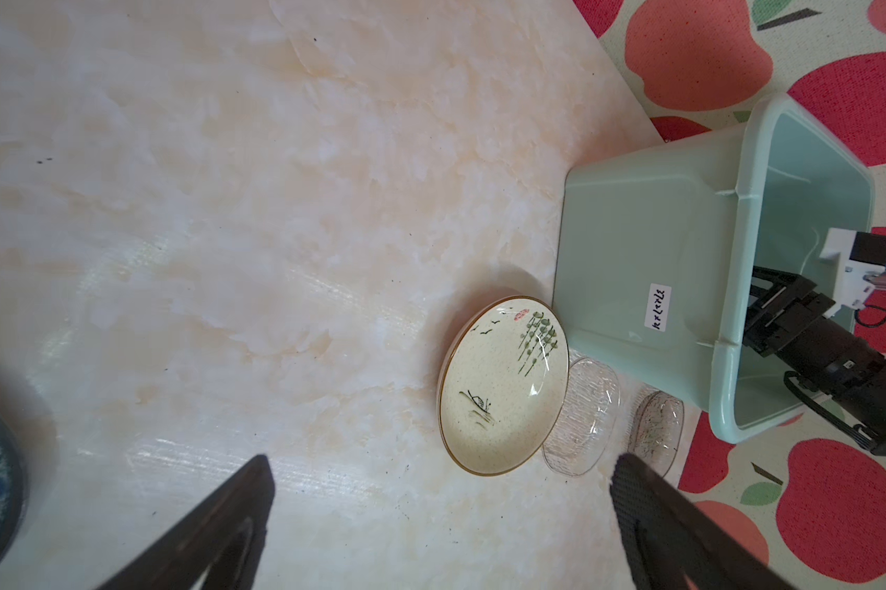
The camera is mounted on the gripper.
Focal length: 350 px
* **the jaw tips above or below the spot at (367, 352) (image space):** below
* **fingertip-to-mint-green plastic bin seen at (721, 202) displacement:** 0.217 metres right, then 0.011 metres up, then 0.199 metres forward
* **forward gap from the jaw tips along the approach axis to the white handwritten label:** 0.207 metres
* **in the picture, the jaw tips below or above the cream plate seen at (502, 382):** below
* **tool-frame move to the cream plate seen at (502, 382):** 0.069 metres right, then 0.194 metres down, then 0.237 metres forward
